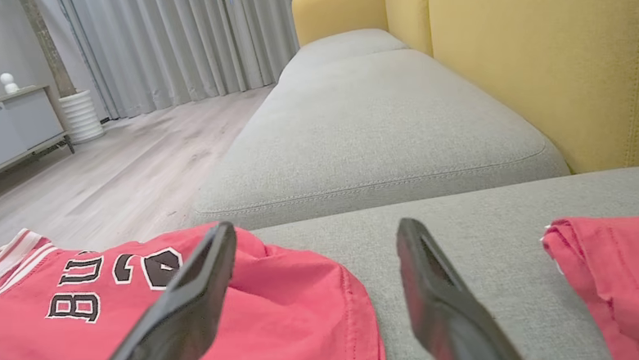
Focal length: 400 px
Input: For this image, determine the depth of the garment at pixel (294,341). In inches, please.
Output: 9.2 inches.
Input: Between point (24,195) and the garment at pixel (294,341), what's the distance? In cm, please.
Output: 245.8 centimeters.
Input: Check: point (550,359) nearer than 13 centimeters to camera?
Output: No.
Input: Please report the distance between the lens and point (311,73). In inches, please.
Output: 51.1 inches.
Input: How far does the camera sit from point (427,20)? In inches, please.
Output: 58.6 inches.
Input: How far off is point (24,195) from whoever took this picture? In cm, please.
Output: 211.5 centimeters.
